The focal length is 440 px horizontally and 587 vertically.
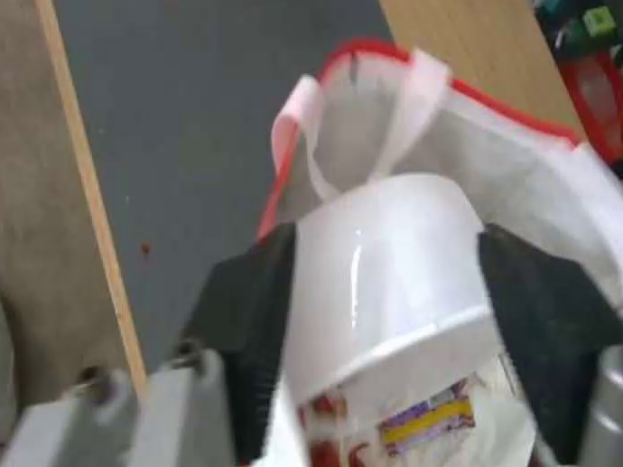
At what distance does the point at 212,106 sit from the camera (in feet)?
1.78

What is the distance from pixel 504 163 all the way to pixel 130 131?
16.11 inches

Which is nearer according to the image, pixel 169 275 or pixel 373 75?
pixel 373 75

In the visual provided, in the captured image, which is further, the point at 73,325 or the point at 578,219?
the point at 73,325

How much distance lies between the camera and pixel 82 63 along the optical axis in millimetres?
530

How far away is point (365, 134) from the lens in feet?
0.95

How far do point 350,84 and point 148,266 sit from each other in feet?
1.02

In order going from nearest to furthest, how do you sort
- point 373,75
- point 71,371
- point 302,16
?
1. point 373,75
2. point 302,16
3. point 71,371

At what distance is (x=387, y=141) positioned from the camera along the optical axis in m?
0.29

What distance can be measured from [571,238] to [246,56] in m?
0.42

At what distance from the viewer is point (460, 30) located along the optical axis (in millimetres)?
649

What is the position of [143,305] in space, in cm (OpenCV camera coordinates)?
(-17.6, 5.7, 47.5)

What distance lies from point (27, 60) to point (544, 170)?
1.49 metres

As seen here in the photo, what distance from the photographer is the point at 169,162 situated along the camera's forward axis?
1.698ft

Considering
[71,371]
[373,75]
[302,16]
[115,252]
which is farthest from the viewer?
[71,371]

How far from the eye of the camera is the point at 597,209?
26.8cm

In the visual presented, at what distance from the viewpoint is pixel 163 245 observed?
494mm

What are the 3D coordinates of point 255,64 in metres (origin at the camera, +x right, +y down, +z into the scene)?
(-0.070, -0.159, 0.567)

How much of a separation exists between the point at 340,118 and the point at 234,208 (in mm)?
265

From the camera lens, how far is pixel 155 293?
480 millimetres

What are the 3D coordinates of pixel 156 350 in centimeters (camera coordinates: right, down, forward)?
(-15.9, 9.1, 46.5)

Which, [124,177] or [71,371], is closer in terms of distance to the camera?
[124,177]

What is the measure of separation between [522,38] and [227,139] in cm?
47.5
